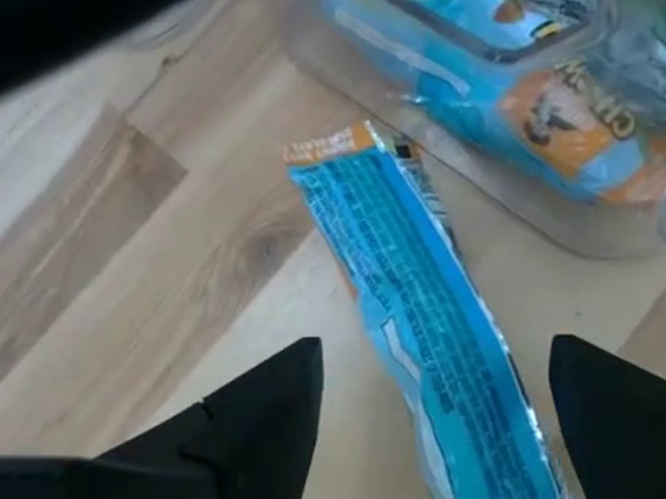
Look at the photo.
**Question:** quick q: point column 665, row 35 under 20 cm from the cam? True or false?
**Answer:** true

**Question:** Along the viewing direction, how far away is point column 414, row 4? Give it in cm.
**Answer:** 14 cm

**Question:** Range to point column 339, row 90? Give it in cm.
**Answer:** 17 cm

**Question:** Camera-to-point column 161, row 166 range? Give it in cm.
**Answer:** 17 cm

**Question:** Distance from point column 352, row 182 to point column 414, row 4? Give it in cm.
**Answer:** 5 cm

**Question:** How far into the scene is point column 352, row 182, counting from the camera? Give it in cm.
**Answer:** 14 cm

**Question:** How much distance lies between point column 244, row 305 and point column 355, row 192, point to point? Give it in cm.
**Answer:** 5 cm

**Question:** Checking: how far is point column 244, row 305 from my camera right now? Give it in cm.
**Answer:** 15 cm

